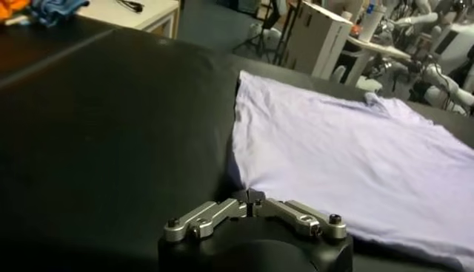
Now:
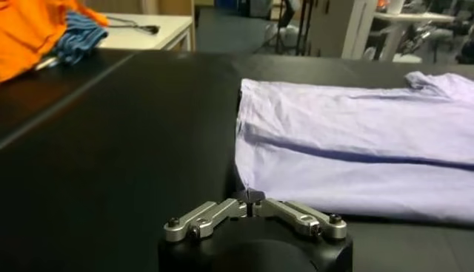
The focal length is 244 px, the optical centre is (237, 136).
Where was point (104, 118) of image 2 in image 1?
[79, 90]
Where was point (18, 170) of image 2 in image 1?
out of view
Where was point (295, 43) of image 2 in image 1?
[275, 46]
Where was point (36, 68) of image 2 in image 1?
[6, 23]
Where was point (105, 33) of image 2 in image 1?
[86, 2]
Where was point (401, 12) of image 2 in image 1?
[370, 41]
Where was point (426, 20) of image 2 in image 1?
[388, 53]
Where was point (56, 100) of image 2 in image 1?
[28, 62]
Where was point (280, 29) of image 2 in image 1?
[264, 30]
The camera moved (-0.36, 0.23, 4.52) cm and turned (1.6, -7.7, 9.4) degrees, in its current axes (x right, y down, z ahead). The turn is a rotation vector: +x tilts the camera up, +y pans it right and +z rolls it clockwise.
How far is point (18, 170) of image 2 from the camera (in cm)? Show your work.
Match in image 1: out of view, so can't triangulate
Estimated depth ≈ 26.5 cm
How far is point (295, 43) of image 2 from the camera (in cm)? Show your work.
Match in image 1: (275, 46)
Lens distortion: small
Without the rotation = (275, 46) rotated by (-1.6, 7.7, -9.4) degrees = (294, 44)
Parallax in x = 294 − 295 = -1 px, too small to triangulate
Estimated depth ≈ 359.5 cm
